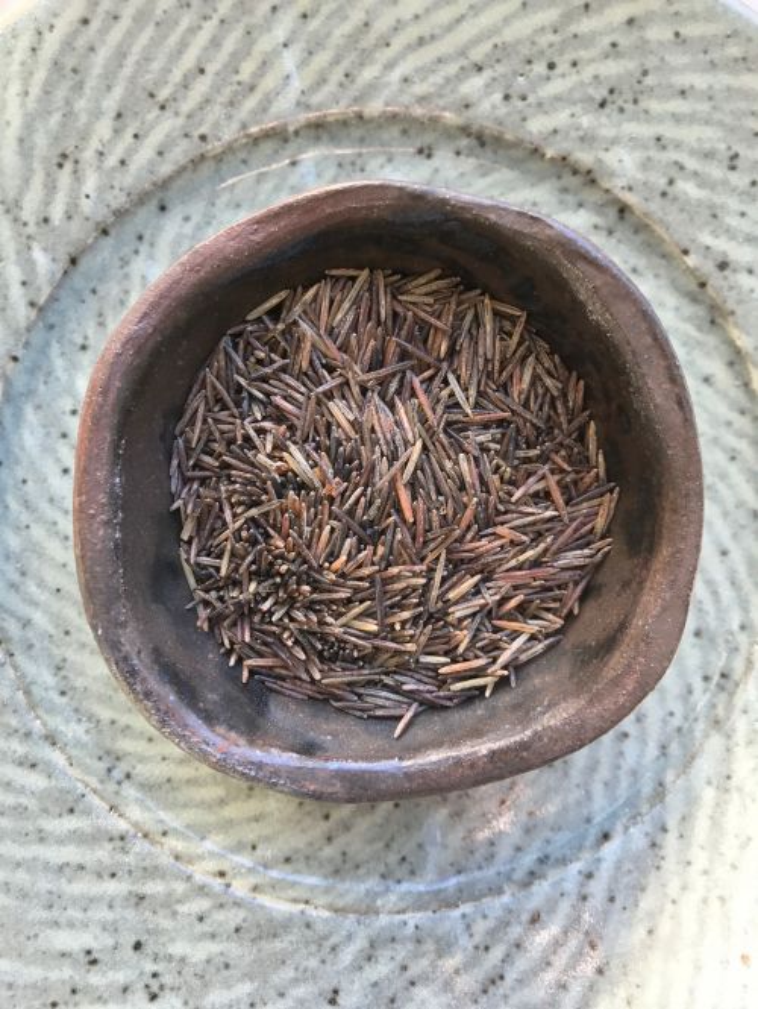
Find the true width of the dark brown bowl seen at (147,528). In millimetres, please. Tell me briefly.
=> Maybe 134 millimeters.
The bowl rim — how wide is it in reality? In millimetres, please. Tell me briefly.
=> 130 millimeters or so.
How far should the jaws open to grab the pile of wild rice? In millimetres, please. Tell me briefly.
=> About 96 millimeters, judging by the image.
